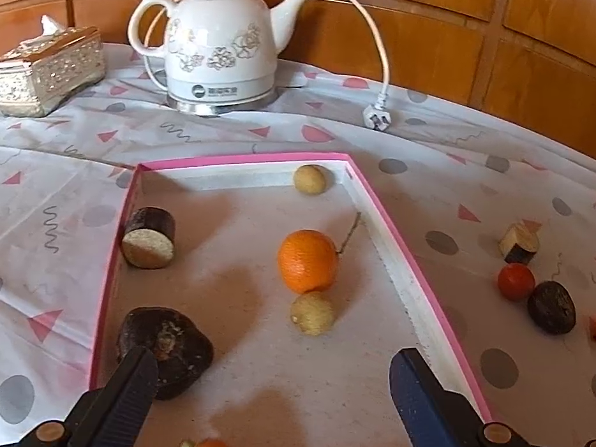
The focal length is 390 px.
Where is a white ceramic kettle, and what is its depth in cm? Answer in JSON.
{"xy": [224, 37], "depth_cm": 40.3}
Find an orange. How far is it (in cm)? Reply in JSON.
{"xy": [309, 261], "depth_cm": 22.6}
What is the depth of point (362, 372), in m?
0.206
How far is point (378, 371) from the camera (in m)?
0.206
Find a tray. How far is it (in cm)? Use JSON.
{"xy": [305, 405], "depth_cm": 19.0}
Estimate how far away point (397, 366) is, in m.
0.109
